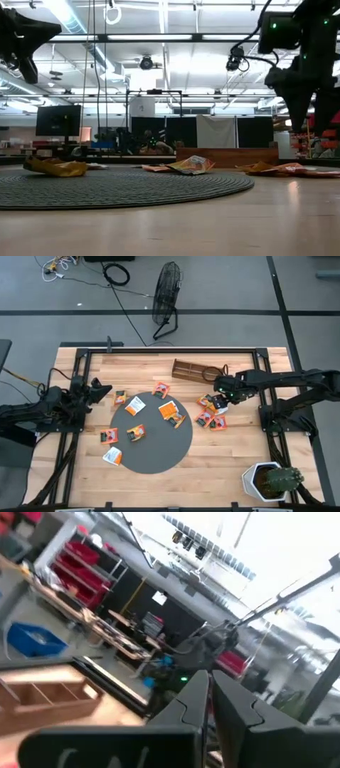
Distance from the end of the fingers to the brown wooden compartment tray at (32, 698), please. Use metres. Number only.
0.444
